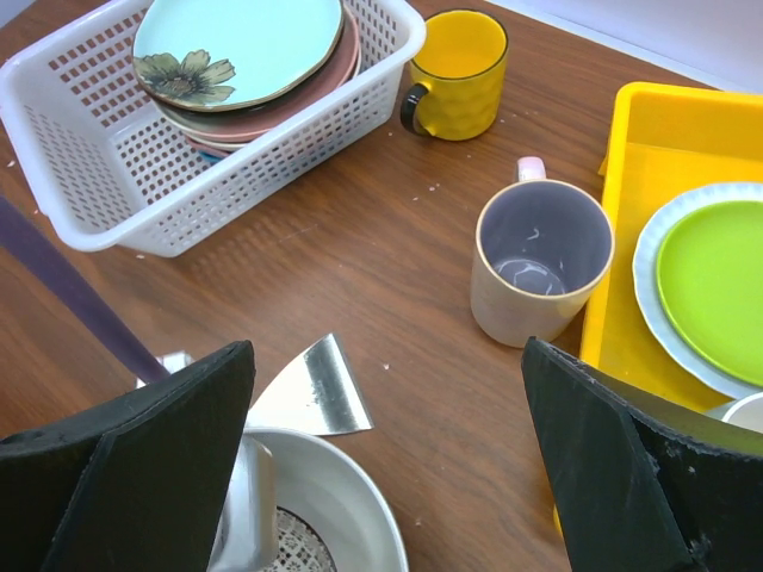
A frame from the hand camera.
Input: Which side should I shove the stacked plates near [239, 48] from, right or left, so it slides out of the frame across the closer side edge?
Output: right
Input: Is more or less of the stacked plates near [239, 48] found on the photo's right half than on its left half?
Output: less
